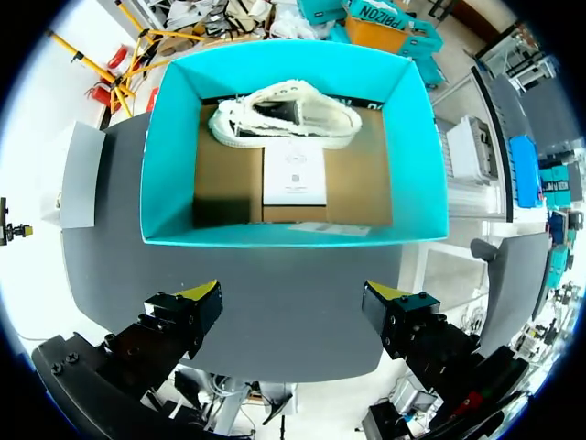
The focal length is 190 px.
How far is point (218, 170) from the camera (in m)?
0.342
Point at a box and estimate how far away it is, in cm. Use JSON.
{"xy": [293, 60], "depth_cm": 22.8}
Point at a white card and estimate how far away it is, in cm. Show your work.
Position in the image: (295, 170)
Edge pixels: (264, 173), (323, 173)
Span in pixels = 323 − 264 = 59 px
Physical span ≈ 10.9 cm
Depth = focal length × physical span ÷ span in pixels = 190 × 10.9 ÷ 59 = 35.1 cm
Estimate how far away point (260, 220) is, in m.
0.347
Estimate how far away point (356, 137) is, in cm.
34.5
